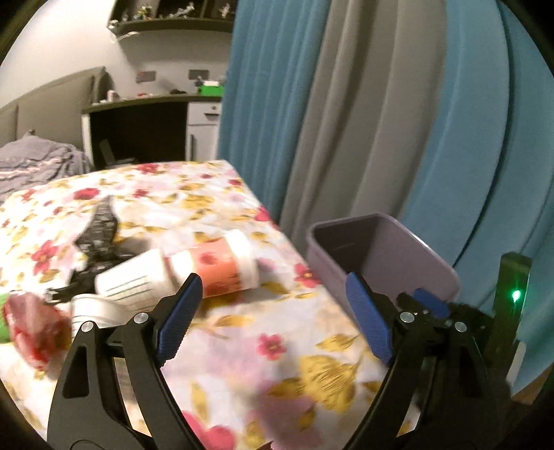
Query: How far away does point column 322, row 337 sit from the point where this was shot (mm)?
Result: Approx. 203 mm
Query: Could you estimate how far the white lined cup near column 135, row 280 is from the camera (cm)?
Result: Approx. 15.6 cm
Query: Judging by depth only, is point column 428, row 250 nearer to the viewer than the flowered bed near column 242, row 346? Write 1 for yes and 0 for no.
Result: 0
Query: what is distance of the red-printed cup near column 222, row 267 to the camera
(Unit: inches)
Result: Approx. 7.8 in
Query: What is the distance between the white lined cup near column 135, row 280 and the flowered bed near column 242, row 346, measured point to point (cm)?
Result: Approx. 12.1 cm
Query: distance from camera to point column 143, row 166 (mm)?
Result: Approx. 478 mm
